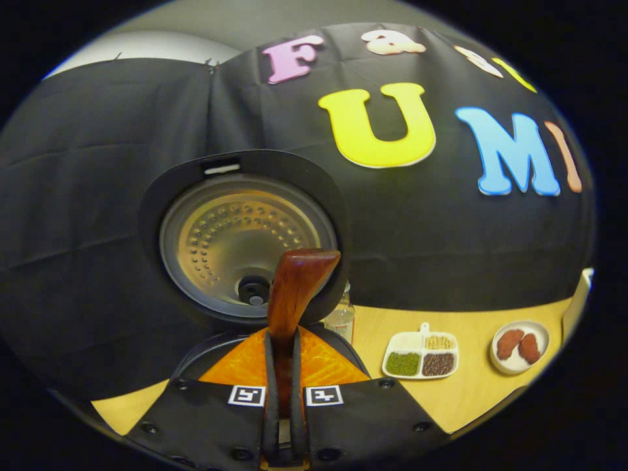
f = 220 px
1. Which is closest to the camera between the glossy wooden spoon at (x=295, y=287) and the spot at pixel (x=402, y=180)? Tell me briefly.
The glossy wooden spoon at (x=295, y=287), it seems.
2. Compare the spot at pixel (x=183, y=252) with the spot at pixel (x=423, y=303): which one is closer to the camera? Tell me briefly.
Closer: the spot at pixel (x=183, y=252)
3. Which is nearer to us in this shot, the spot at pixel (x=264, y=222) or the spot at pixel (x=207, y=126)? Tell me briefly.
That would be the spot at pixel (x=264, y=222).
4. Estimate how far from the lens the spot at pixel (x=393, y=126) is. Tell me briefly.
The spot at pixel (x=393, y=126) sits about 52.8cm away.
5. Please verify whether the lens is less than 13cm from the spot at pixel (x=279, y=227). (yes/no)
no
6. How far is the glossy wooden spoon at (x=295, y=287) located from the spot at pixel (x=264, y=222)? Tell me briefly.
Straight line: 13.3cm.
